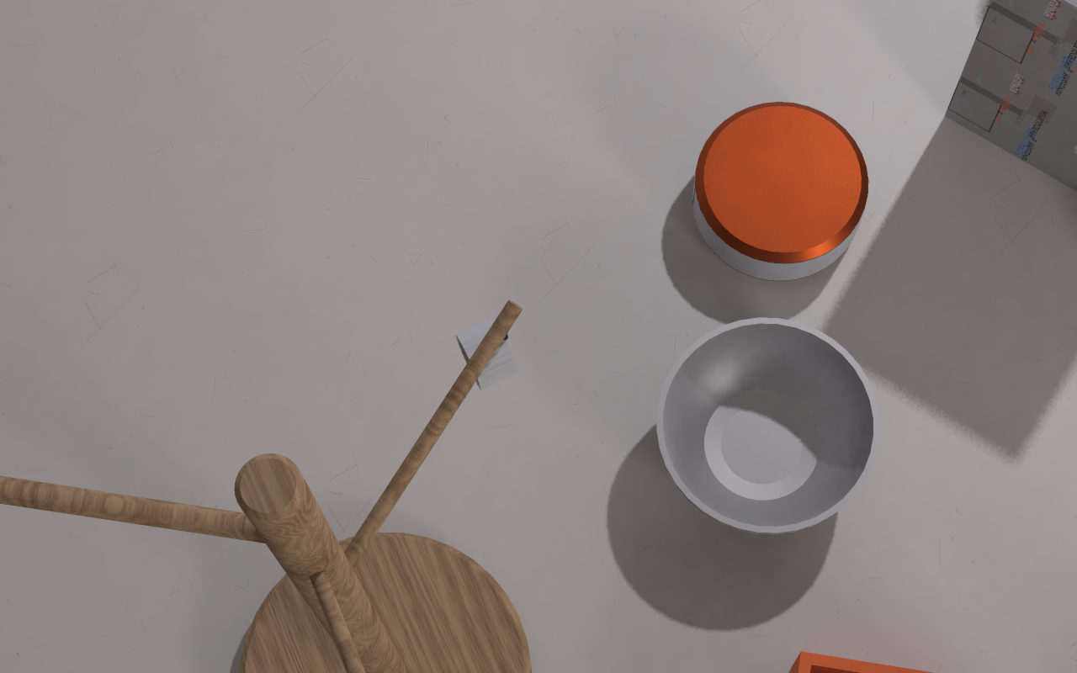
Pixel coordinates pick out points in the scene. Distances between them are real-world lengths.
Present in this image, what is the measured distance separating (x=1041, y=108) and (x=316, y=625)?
16.67 inches

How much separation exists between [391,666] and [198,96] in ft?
1.098

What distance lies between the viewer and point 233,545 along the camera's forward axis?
1.027 meters

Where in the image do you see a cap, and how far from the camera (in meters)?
[497,362], 0.785 meters

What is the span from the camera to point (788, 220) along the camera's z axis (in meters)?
1.033

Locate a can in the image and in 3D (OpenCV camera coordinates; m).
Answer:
(779, 191), at (0.118, -0.071, 1.038)

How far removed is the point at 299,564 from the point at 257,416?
0.360m

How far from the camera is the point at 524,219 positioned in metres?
1.074

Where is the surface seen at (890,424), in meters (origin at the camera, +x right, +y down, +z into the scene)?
(0.172, 0.043, 1.038)

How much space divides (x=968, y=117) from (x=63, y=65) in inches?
18.31

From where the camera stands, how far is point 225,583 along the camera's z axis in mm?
1022

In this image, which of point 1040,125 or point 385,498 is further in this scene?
point 1040,125

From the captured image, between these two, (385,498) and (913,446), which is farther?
(913,446)

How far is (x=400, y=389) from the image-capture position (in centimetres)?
104.9

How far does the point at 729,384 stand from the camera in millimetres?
1037

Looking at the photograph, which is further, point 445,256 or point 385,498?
point 445,256

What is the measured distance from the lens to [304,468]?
3.405 feet

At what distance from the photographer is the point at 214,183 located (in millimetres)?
1084

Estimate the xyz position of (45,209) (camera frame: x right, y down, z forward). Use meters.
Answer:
(-0.251, -0.065, 1.081)
